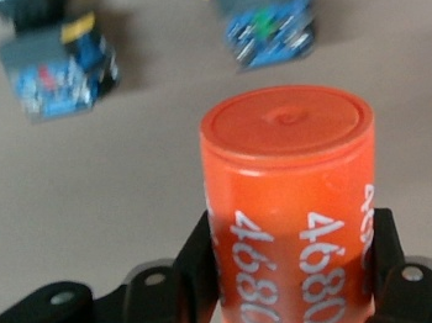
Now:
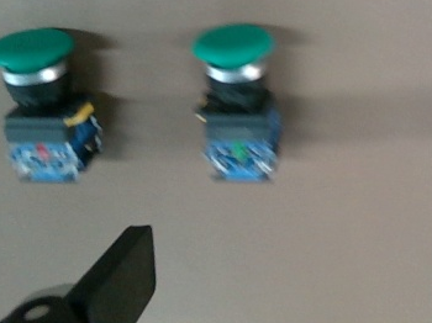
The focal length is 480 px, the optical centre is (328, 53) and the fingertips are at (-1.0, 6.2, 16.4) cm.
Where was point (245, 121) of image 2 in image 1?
out of view
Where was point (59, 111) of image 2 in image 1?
[55, 22]
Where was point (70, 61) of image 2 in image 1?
out of view
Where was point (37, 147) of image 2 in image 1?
[40, 73]
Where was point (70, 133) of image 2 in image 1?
[74, 51]
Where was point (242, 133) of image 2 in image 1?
out of view
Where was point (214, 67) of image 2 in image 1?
out of view
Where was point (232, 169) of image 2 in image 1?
[259, 51]
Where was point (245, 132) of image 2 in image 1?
out of view
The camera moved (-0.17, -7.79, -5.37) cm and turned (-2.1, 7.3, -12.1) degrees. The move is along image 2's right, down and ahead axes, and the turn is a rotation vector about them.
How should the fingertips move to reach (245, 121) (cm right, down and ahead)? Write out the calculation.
Same point in image 1: out of view, so can't triangulate
Estimated depth ≈ 23.8 cm
Right of the camera = (x − centre x) × depth ÷ focal length = (245 − 328) × 23.8 ÷ 480 = -4.1 cm
Down from the camera = (y − centre y) × depth ÷ focal length = (121 − 53) × 23.8 ÷ 480 = 3.4 cm
Offset = (right, down, depth) − fingertips = (-4.1, 3.4, 23.8) − (-1.0, 6.2, 16.4) = (-3.1, -2.8, 7.4) cm
Is that point where the fingertips would close? no
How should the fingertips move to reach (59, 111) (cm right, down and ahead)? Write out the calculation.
Same point in image 1: (55, 22)
Lens distortion: small
With the camera's turn undone = (55, 22) rotated by (2.1, -7.3, 12.1) degrees = (-18, -68)
Parallax in y = -68 − 111 = -179 px
Pixels from centre = -68 − 53 = -121 px
Depth = (focal length × move down − pixels from centre × move ahead) ÷ parallax = (480 × (-7.79) − (-121) × (-5.37)) ÷ (-179) = (-3739.2 − 649.77) ÷ (-179) = -4388.97 ÷ (-179) = 24.5 cm
Right of the camera ≈ -13.9 cm
Down from the camera ≈ 3.0 cm
Offset = (right, down, depth) − fingertips = (-13.9, 3.0, 24.5) − (-1.0, 6.2, 16.4) = (-12.9, -3.2, 8.1) cm
Is that point where the fingertips would close? no
